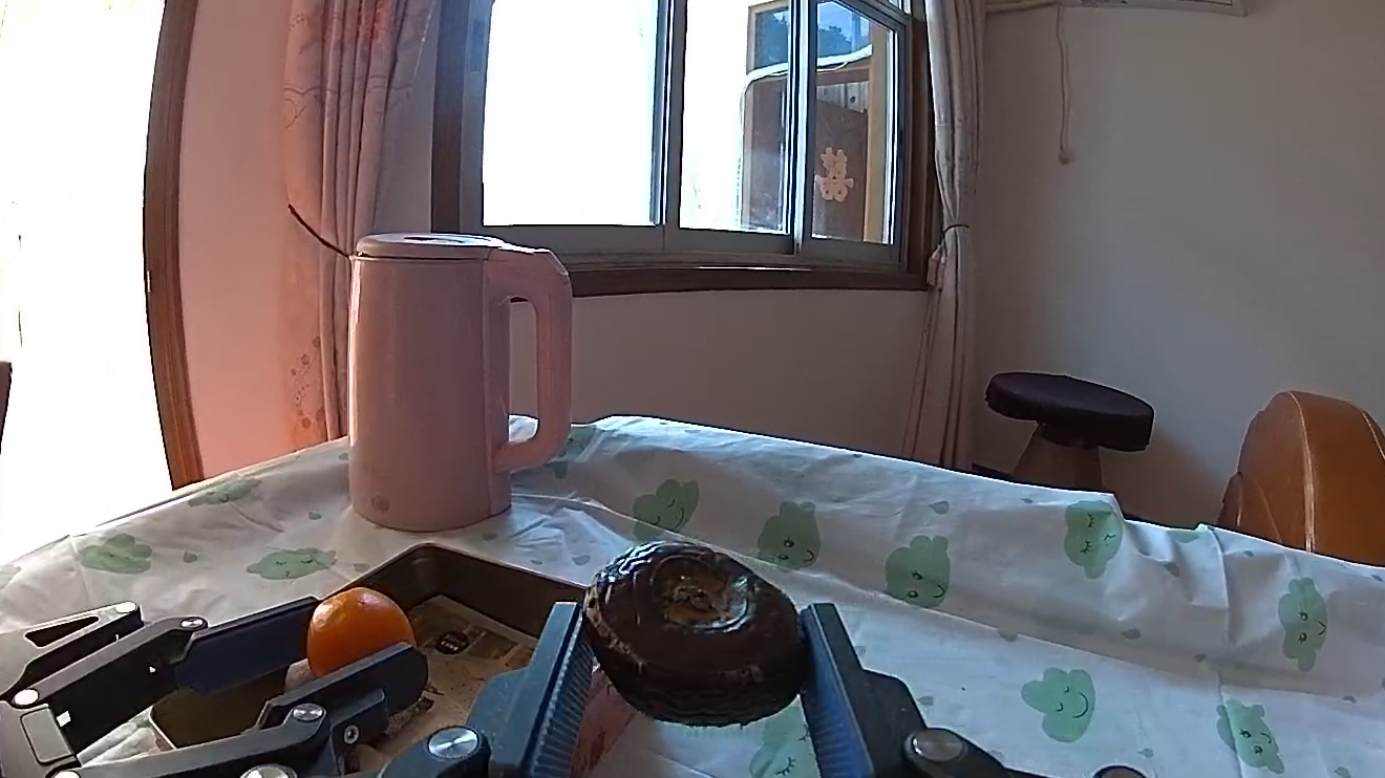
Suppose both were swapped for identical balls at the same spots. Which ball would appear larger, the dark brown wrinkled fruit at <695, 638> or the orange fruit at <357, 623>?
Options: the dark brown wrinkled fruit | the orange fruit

the dark brown wrinkled fruit

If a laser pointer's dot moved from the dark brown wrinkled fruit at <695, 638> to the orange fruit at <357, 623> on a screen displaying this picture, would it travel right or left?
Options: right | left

left

